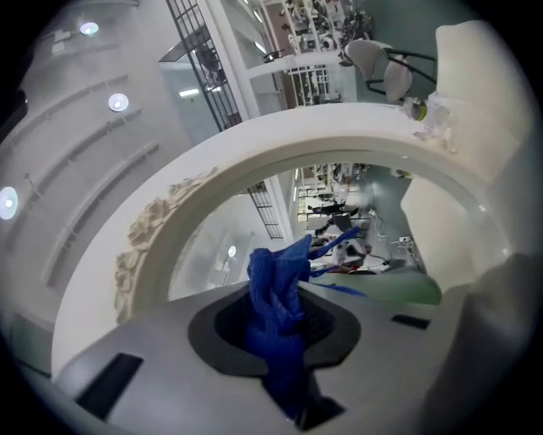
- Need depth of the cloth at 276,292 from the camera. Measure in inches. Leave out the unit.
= 3.4
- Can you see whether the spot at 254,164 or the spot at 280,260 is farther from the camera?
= spot at 254,164
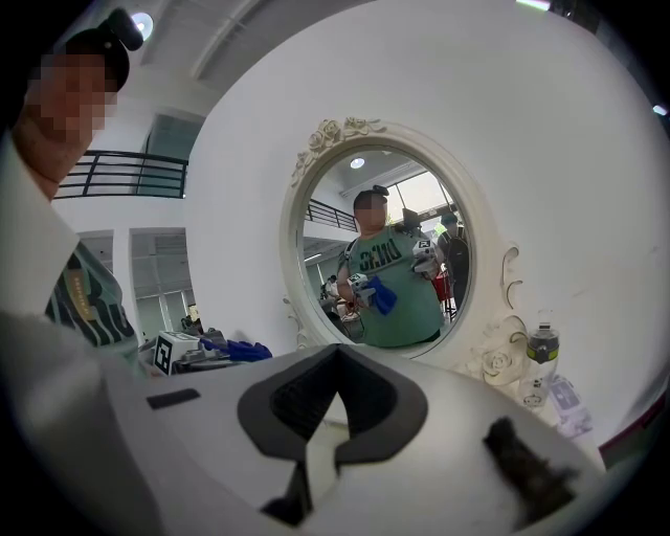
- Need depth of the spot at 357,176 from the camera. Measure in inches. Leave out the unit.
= 15.3
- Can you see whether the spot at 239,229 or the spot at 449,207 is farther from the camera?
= spot at 239,229
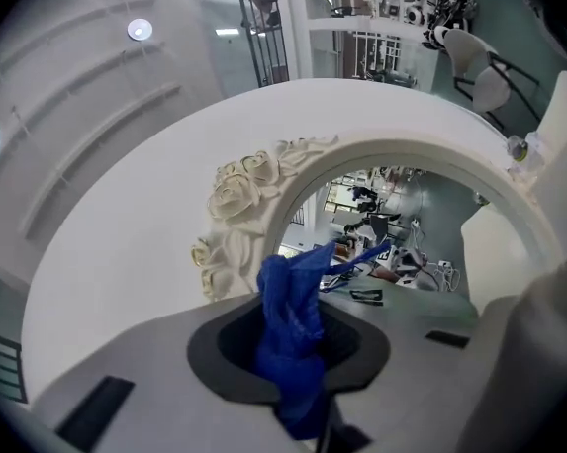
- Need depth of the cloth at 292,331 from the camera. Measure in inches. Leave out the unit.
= 2.9
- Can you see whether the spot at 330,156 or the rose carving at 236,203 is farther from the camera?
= spot at 330,156
